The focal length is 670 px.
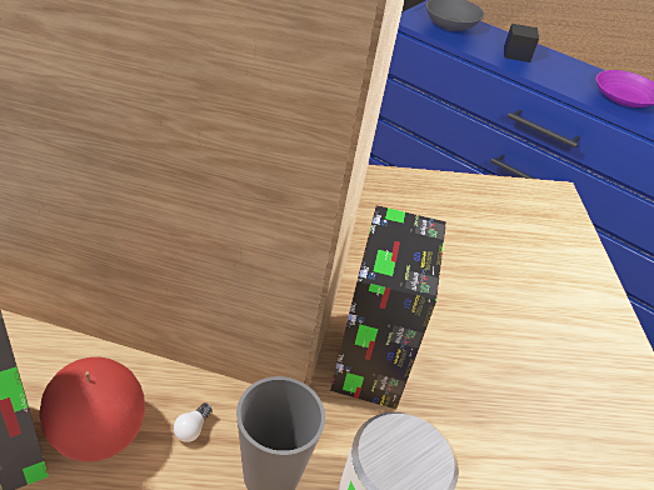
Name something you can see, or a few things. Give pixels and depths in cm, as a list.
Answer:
- cup (280, 428): 55.2 cm
- can (395, 476): 45.5 cm

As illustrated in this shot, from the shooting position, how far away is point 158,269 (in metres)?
0.55

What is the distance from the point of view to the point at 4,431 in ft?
1.52

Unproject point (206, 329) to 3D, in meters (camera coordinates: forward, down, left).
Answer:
(0.584, 0.074, 0.106)

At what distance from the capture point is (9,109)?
0.47m

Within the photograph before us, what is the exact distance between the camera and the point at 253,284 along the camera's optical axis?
53.2 cm

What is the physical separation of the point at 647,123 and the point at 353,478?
3.471ft

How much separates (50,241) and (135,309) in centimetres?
9.5

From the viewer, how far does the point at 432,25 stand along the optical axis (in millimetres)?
1472

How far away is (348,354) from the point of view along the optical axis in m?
0.59

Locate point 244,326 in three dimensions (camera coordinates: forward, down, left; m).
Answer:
(0.570, 0.070, 0.071)

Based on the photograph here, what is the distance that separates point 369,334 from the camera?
565 millimetres

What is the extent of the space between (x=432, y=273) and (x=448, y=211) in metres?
0.32

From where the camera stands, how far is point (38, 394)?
580mm
